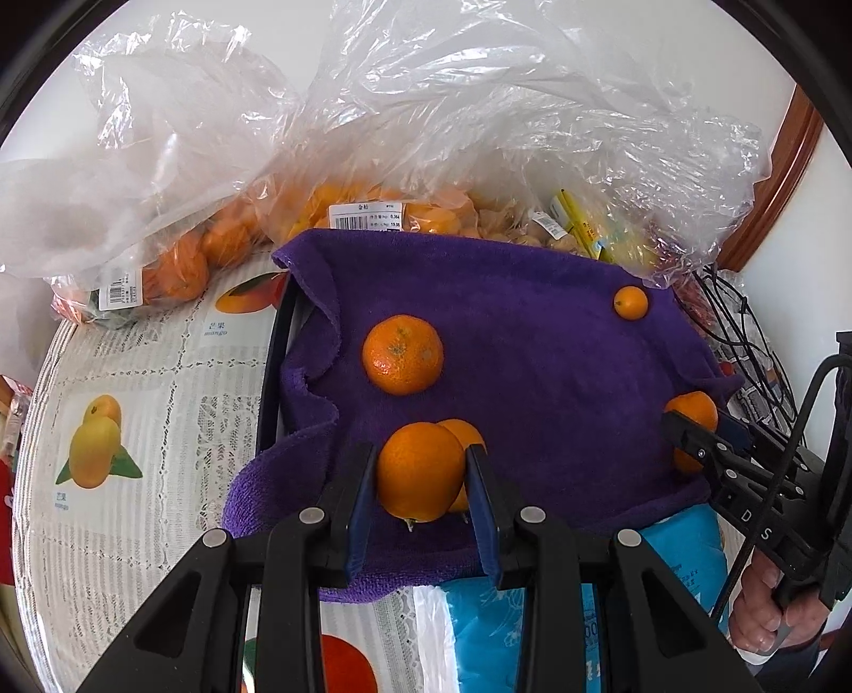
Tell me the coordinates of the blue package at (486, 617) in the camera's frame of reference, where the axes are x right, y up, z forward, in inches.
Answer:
0.8, -3.0, 3.0
